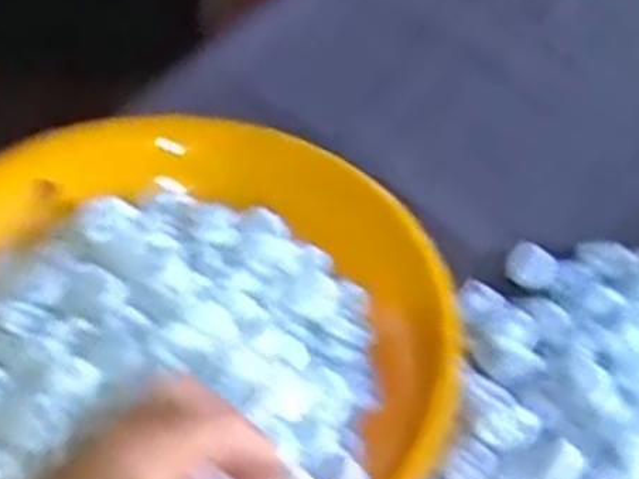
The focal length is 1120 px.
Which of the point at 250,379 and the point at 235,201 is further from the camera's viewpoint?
the point at 235,201

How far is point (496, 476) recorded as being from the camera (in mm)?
429

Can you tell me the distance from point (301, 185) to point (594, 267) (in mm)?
135

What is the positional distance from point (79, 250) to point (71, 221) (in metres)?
0.031

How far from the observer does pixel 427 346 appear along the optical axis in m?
0.438

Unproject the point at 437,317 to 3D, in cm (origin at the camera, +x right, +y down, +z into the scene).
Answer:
(4.7, 3.1, 44.7)

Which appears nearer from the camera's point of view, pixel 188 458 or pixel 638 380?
pixel 188 458

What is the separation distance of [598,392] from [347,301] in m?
0.107

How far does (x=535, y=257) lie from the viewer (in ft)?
1.674

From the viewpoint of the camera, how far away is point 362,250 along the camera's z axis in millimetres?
481

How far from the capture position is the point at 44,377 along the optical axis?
421 mm

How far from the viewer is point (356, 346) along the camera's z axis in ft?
1.505

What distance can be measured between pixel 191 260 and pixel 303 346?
6.8 cm

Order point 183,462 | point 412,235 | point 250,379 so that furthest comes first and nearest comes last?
point 412,235 > point 250,379 > point 183,462

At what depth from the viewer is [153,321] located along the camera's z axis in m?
0.443

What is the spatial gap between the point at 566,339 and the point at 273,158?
0.149 meters

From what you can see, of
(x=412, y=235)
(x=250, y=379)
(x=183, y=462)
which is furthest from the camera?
(x=412, y=235)

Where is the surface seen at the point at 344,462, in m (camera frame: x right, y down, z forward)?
(0.009, 0.082, 0.411)

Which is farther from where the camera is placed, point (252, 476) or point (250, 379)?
point (250, 379)

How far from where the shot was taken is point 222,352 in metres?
0.431

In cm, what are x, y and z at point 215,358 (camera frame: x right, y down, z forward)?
(-4.0, 4.6, 42.7)

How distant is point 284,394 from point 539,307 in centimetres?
12.6

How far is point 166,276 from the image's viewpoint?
465 millimetres
